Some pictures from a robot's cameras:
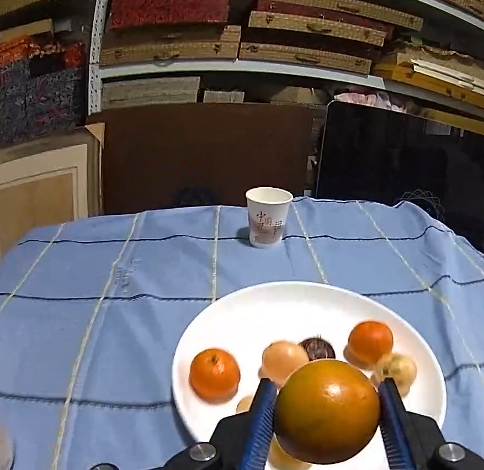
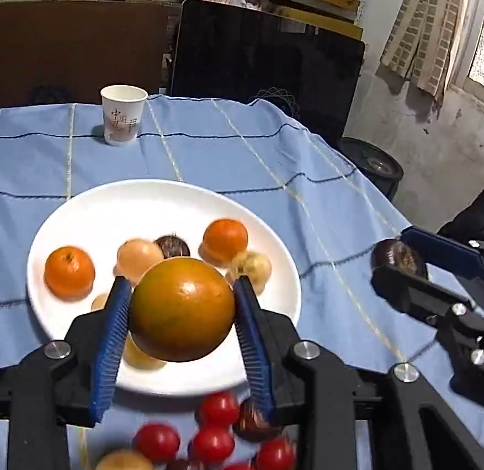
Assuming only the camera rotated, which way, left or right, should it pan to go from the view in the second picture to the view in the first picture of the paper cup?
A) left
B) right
A) left
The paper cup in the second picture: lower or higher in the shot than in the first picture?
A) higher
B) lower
A) higher
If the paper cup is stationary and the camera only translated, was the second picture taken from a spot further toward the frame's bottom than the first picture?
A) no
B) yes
B) yes
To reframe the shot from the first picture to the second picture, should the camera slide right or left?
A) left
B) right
B) right
